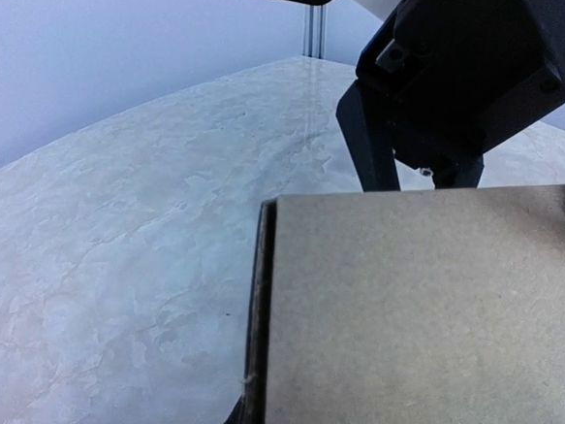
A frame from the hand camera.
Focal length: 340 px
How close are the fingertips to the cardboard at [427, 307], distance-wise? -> That's about 54 mm.
